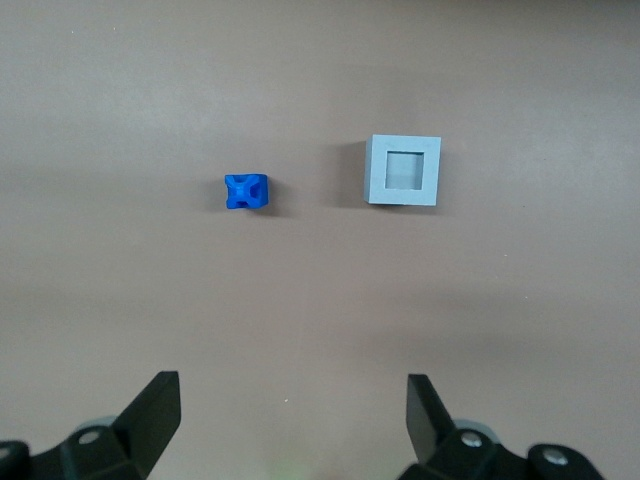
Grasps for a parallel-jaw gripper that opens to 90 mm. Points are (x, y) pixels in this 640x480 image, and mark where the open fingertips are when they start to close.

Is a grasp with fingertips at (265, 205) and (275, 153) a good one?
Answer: No

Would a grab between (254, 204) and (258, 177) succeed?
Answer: No

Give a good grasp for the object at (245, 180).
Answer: [[222, 191], [271, 190]]

